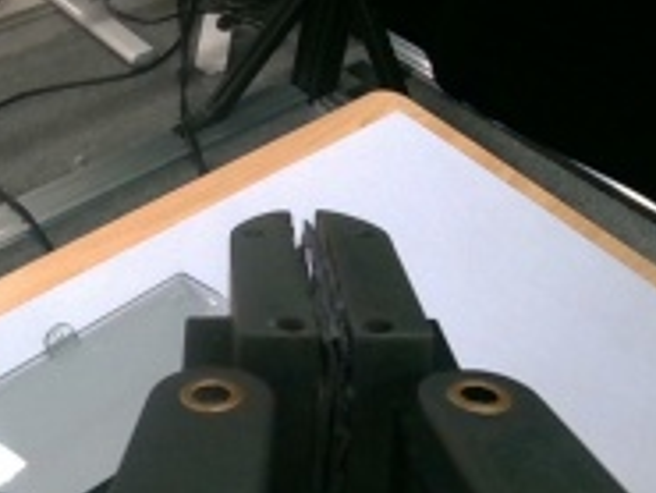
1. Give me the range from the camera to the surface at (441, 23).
5.2 feet.
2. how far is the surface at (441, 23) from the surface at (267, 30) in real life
1.1 feet.
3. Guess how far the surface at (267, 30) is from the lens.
5.2 feet.
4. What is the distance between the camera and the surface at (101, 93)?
5.5 feet.
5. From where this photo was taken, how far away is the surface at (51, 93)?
5.3 feet.
